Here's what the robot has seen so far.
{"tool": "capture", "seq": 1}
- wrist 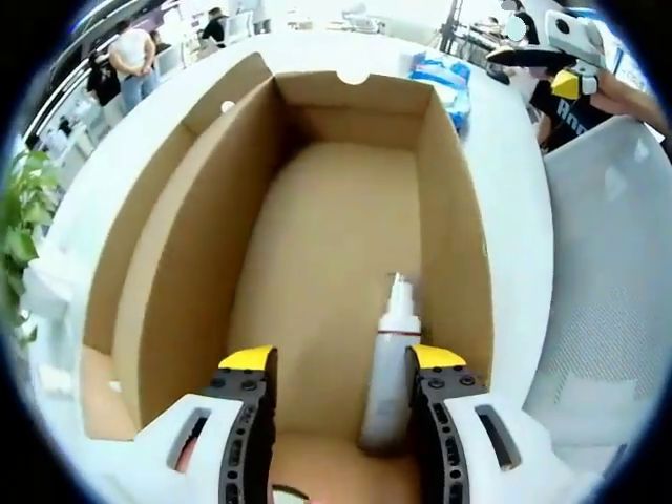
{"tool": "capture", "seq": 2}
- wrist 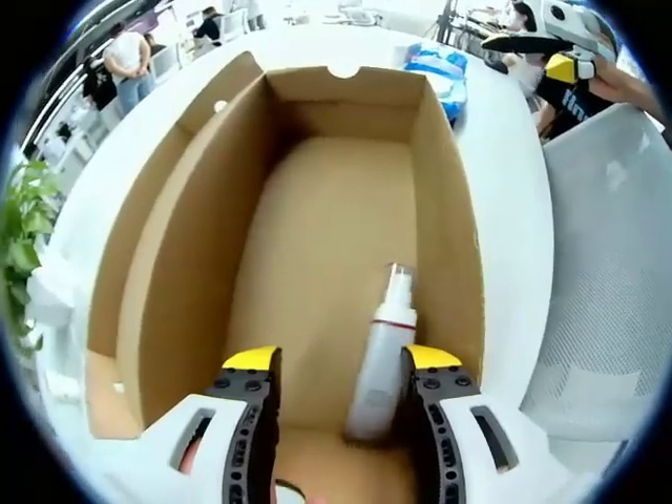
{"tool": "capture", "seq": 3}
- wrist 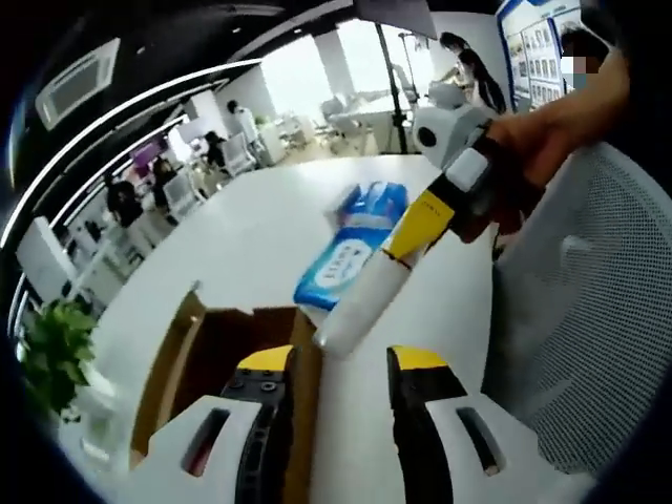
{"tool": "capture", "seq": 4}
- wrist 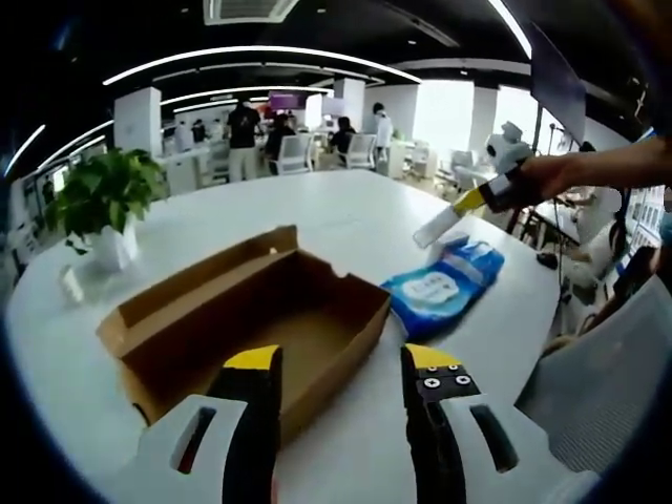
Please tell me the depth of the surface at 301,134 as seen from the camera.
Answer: 2485 mm
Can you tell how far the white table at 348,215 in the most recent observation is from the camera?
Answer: 654 mm
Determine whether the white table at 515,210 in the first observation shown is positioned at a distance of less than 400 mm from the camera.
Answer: Yes
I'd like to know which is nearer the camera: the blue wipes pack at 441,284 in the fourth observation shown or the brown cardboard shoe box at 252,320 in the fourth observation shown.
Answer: The brown cardboard shoe box
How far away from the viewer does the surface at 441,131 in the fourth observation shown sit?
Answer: 4557 mm
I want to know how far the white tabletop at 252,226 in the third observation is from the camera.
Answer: 600 mm
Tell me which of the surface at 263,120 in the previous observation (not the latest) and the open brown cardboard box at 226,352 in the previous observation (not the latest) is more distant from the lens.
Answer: The surface at 263,120 in the previous observation (not the latest)
